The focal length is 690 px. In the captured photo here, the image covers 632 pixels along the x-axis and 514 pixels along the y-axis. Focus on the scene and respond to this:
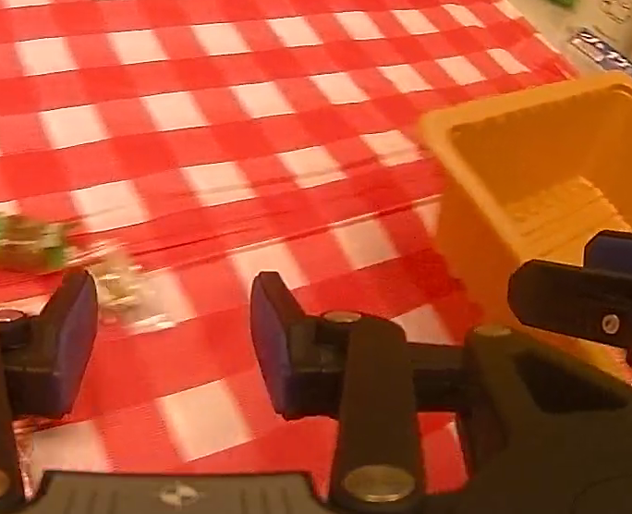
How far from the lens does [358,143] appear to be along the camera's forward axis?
37.8 centimetres

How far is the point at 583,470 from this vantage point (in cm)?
6.8

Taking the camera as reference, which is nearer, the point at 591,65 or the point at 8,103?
the point at 8,103

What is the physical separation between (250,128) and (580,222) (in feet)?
0.694

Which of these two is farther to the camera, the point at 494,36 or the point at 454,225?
the point at 494,36

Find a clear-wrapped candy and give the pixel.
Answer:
(127, 287)

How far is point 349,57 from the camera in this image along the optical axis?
43.3 cm

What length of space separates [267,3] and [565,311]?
32.6 centimetres

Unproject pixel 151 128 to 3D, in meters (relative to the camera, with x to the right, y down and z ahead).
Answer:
(-0.082, -0.064, 0.334)

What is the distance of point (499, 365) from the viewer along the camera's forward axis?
93 millimetres

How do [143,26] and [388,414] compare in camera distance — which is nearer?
[388,414]

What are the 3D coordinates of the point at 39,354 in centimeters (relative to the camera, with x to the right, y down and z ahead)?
(-4.0, 1.6, 9.6)

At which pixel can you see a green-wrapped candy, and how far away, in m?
(16, 243), 0.253 m

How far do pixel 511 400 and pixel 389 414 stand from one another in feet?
0.051

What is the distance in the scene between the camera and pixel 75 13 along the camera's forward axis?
1.200ft

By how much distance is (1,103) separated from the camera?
0.310 metres

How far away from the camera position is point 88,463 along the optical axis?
0.229 metres

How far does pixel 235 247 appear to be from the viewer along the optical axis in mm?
306

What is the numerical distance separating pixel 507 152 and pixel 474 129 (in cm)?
4.4
